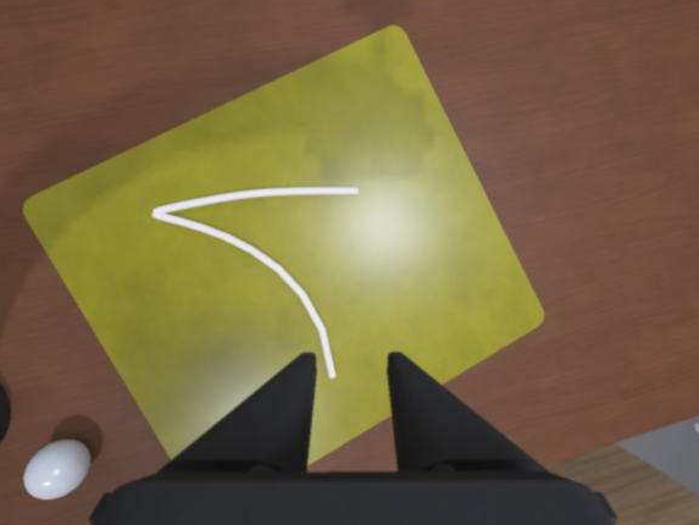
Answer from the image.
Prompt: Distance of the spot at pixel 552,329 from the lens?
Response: Approximately 37.5 cm

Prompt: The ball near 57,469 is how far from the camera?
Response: Approximately 28.5 cm

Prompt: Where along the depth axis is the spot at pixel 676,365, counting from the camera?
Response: Approximately 39.5 cm

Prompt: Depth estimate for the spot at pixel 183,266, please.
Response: Approximately 32.8 cm

